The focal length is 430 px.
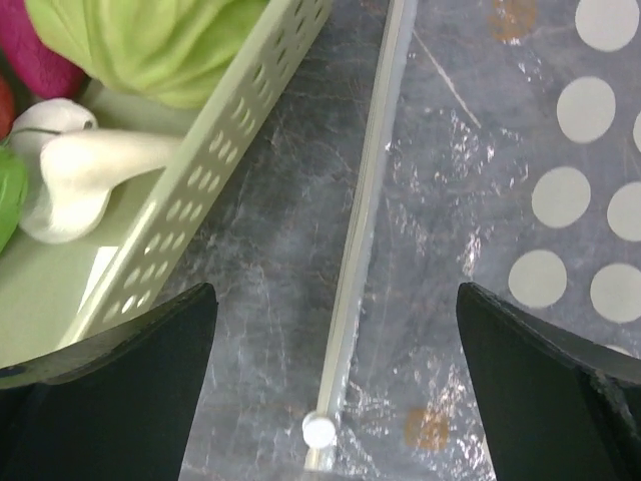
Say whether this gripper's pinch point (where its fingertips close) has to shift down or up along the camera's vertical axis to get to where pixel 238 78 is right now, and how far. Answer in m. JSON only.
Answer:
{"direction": "up", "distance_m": 0.066}

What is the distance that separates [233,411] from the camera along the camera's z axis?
0.217 m

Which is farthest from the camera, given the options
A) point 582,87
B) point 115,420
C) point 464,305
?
point 582,87

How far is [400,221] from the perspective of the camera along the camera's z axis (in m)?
0.215

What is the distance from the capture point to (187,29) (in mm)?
137

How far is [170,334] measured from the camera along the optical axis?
0.111 meters

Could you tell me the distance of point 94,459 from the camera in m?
0.078

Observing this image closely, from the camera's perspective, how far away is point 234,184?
216 mm

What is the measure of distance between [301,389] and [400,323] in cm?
5.9

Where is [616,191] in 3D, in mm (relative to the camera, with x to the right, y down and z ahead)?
(151, -25, 212)

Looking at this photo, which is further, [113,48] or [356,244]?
[356,244]

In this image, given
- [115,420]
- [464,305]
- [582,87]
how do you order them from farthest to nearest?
[582,87] > [464,305] > [115,420]

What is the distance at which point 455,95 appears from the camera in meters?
0.214

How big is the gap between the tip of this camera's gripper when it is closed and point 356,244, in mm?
69

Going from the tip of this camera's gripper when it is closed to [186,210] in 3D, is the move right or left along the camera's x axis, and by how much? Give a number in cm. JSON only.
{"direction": "left", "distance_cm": 5.9}

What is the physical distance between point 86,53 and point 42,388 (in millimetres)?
128

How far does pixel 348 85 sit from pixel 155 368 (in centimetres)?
16.4

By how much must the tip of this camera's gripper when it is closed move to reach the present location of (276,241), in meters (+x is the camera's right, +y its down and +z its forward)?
(-0.027, -0.017, 0.067)

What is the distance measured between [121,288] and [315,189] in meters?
0.102

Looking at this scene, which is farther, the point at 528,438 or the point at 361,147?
the point at 361,147

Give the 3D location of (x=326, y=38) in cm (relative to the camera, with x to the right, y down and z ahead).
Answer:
(0.3, -10.0, 21.5)

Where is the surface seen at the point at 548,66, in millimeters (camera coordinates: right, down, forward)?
(115, -88, 213)

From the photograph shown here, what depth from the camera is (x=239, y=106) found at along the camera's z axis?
161 millimetres

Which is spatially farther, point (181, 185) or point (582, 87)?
point (582, 87)

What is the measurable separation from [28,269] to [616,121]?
0.990 ft

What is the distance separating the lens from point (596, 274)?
0.213 metres

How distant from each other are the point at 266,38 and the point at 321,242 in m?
0.105
